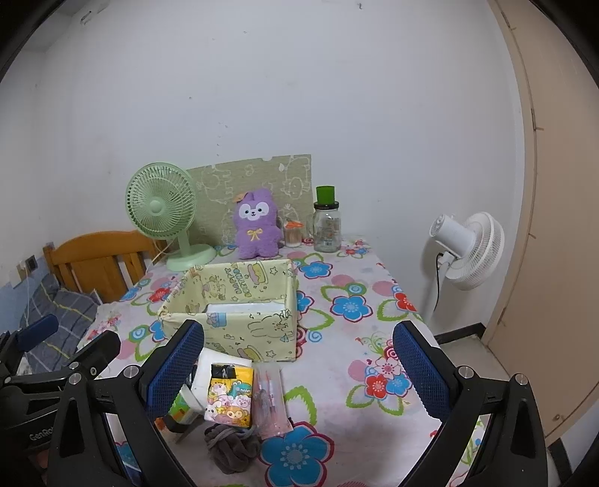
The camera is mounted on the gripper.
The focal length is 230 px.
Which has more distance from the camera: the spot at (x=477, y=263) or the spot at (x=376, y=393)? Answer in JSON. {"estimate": "spot at (x=477, y=263)"}
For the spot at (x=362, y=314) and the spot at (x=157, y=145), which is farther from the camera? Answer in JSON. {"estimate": "spot at (x=157, y=145)"}
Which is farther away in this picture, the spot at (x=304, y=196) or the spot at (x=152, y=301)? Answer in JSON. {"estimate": "spot at (x=304, y=196)"}
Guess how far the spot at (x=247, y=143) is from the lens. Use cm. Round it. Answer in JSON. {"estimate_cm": 66}
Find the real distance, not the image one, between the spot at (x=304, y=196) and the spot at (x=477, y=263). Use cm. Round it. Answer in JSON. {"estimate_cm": 61}
